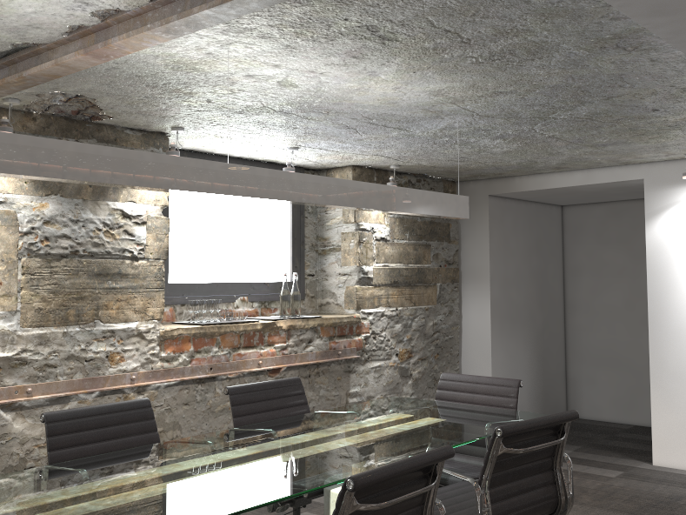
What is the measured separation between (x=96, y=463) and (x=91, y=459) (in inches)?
2.4

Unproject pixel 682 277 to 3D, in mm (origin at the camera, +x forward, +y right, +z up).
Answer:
(5328, 2367, -142)

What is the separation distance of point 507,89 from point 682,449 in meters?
3.31

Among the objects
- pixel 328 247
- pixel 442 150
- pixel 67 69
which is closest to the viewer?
pixel 67 69

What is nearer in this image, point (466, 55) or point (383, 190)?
point (466, 55)

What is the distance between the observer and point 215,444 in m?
2.99

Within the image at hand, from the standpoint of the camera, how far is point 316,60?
112 inches

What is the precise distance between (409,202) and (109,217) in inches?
63.9

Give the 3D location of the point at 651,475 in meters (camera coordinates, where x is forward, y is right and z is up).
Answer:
(5.19, 2.07, -1.46)

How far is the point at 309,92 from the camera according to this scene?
336 centimetres

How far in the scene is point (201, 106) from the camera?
3.64 m

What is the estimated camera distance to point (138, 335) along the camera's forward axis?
164 inches

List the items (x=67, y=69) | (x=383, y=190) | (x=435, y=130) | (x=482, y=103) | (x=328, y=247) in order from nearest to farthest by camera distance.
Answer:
(x=67, y=69)
(x=383, y=190)
(x=482, y=103)
(x=435, y=130)
(x=328, y=247)

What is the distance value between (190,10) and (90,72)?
108cm

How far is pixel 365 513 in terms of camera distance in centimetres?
213

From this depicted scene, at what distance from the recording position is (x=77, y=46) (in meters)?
2.57

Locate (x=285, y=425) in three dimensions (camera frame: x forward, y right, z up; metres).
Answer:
(3.34, -0.24, -0.72)

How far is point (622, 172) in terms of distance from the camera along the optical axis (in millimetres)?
5613

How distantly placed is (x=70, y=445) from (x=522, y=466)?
170 cm

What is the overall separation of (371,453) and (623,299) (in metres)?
4.86

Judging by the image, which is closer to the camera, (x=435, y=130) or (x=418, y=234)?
(x=435, y=130)

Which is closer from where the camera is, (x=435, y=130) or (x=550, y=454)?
(x=550, y=454)

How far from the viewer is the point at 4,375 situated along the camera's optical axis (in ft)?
11.9
